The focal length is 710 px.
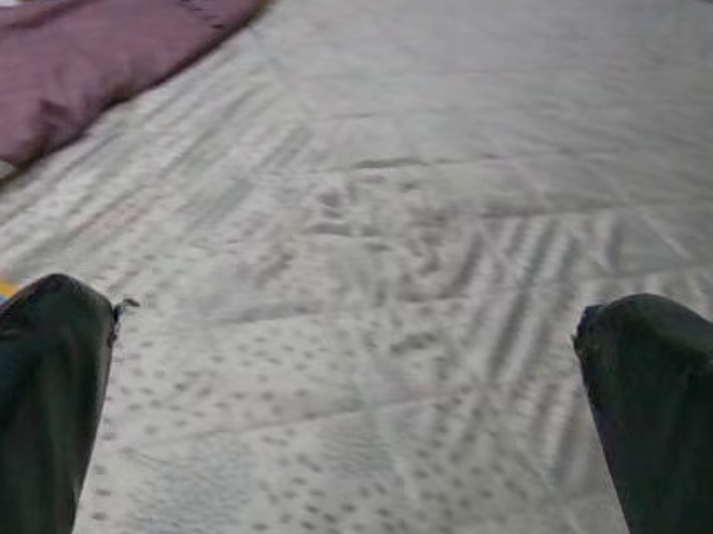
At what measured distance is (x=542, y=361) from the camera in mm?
591

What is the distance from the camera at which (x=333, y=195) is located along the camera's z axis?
2.316 ft

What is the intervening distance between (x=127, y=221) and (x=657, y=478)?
596 millimetres

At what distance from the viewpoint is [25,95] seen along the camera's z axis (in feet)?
2.232

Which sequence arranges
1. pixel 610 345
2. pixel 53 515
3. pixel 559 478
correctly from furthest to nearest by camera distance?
pixel 559 478, pixel 610 345, pixel 53 515

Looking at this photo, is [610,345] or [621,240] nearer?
[610,345]

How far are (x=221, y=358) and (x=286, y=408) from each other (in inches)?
2.57

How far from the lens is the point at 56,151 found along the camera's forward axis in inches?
26.86

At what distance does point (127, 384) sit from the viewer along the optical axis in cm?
49.9

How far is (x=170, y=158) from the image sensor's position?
2.312 feet

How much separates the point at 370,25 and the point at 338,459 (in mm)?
698

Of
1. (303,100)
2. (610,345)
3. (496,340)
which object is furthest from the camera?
(303,100)

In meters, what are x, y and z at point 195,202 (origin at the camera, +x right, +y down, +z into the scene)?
(-0.151, -0.061, 0.661)

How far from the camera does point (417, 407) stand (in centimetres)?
53.3

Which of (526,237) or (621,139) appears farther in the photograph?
(621,139)

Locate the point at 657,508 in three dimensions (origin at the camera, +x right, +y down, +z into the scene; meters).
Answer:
(0.035, 0.028, 0.085)

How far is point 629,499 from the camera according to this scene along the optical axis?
0.305ft

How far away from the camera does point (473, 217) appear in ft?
2.359

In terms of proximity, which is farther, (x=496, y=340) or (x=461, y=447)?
(x=496, y=340)

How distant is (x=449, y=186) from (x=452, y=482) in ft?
1.142

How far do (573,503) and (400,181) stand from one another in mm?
365

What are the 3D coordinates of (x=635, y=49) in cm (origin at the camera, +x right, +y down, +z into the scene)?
(40.5, -31.8, 109.2)

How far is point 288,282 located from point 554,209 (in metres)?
0.309
